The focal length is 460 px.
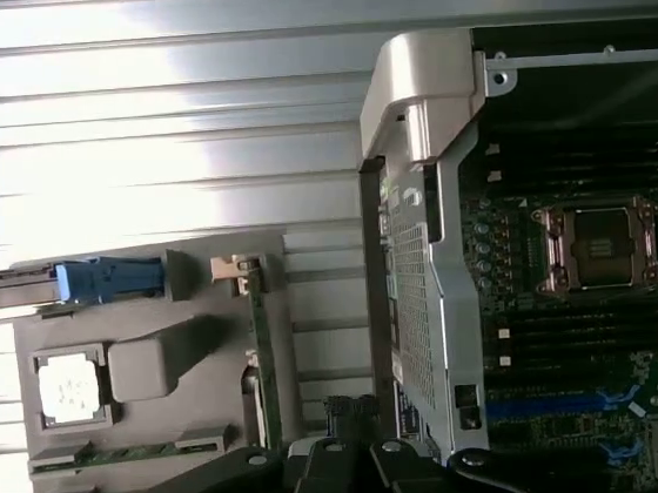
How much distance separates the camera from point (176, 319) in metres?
0.359

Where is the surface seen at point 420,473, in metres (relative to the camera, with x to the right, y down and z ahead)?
(0.019, 0.047, 0.094)

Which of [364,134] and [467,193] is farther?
[467,193]

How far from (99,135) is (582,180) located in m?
0.385

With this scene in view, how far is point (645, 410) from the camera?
354mm

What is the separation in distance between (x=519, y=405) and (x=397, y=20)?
0.319 meters

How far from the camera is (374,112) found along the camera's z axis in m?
0.258

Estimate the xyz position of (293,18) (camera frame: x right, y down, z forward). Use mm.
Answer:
(-29, -187, 381)

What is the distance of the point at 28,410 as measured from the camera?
0.355 m

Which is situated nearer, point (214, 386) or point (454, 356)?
point (454, 356)

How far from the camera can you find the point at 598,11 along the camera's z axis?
0.377 metres

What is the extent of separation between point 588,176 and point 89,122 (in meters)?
0.398

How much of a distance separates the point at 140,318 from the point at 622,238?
1.243 feet

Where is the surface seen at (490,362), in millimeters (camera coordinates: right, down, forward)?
(123, 88, 351)

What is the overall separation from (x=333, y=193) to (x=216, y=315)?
0.134 m

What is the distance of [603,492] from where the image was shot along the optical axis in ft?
1.152

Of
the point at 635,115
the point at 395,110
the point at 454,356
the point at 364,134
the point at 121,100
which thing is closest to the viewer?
the point at 454,356

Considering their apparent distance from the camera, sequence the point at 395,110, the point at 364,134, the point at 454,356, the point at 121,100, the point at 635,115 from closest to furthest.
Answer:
the point at 454,356 < the point at 395,110 < the point at 364,134 < the point at 635,115 < the point at 121,100

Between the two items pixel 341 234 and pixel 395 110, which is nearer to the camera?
pixel 395 110

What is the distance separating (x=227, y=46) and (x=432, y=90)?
0.234 metres

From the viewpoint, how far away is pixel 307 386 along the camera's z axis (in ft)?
1.203

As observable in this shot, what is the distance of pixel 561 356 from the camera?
1.156 feet

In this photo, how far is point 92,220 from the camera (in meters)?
0.369
